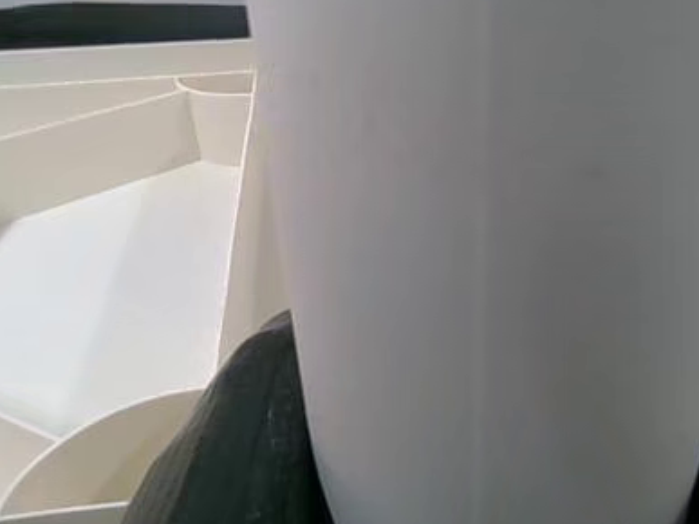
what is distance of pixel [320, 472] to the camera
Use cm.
About 6.5 centimeters from the camera.
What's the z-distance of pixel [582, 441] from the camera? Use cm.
It's roughly 5.5 centimeters from the lens.
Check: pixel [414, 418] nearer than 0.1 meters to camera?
yes
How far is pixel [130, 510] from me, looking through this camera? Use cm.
6.4 centimeters from the camera.
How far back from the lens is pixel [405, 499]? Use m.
Somewhere near 0.060 meters.
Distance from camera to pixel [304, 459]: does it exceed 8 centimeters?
no
